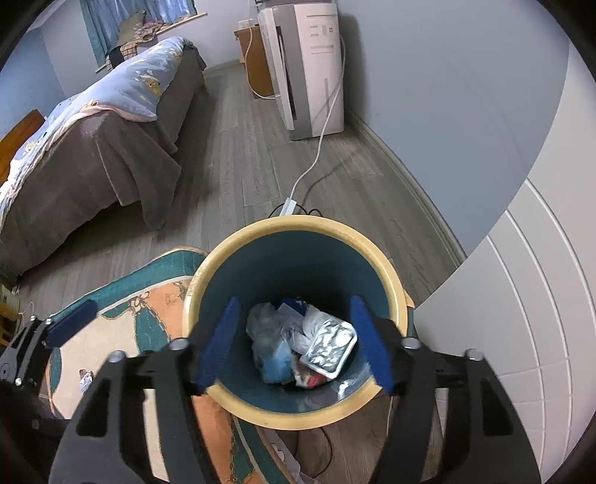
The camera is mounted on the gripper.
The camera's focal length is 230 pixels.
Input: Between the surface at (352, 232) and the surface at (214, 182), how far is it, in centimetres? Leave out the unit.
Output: 68.1
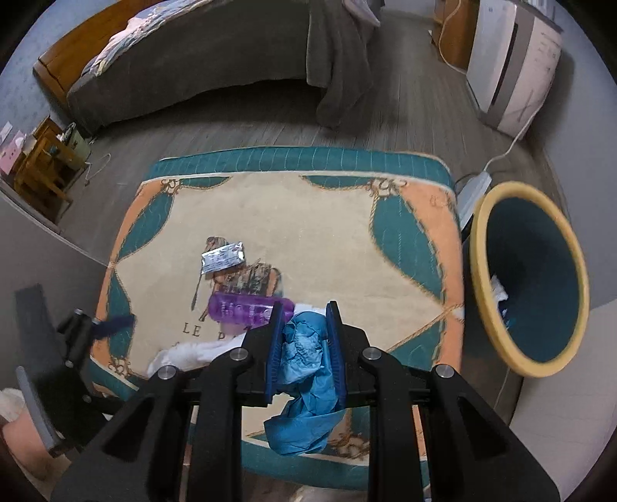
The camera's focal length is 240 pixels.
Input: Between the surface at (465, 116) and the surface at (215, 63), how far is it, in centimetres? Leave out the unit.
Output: 95.2
